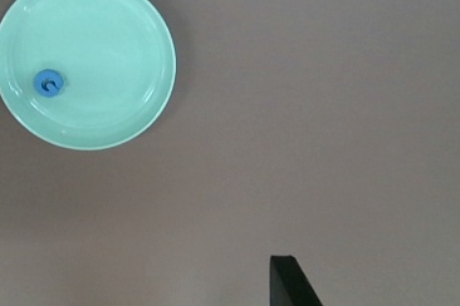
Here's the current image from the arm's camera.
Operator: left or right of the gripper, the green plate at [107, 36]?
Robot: left
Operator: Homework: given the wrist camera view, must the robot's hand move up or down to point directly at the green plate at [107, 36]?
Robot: up
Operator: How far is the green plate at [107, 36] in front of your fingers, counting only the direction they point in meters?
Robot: 0.387
